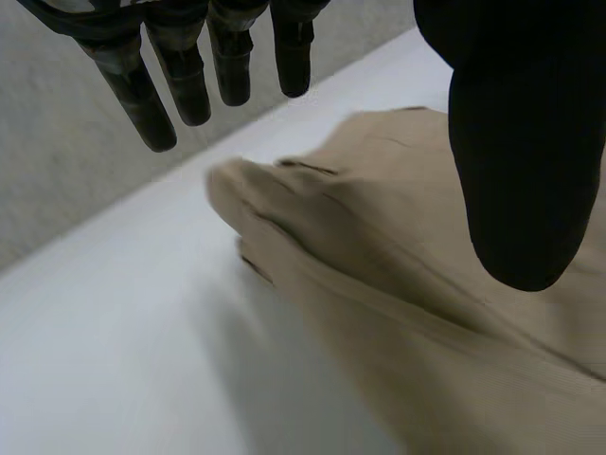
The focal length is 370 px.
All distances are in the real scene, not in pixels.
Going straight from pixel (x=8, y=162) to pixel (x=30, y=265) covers 150 millimetres.
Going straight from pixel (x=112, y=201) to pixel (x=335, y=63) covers 487 millimetres.
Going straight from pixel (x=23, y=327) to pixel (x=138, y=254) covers 124 millimetres.
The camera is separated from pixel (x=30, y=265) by 516 millimetres.
